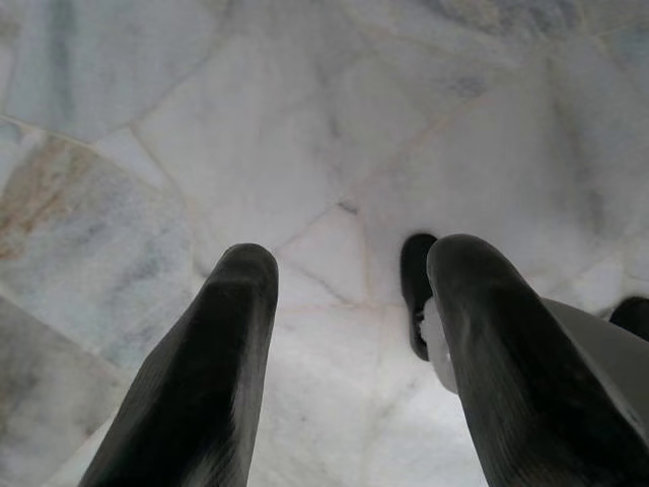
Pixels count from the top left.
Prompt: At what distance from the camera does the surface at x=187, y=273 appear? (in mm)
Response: 736 mm.

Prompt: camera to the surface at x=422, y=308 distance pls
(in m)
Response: 0.650 m.

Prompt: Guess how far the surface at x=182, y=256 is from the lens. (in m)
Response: 0.723 m.

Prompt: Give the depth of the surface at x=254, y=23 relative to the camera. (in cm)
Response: 68.1 cm.

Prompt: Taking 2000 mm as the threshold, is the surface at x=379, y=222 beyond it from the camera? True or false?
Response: False.

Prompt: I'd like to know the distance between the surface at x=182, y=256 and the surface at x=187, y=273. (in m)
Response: 0.035 m.

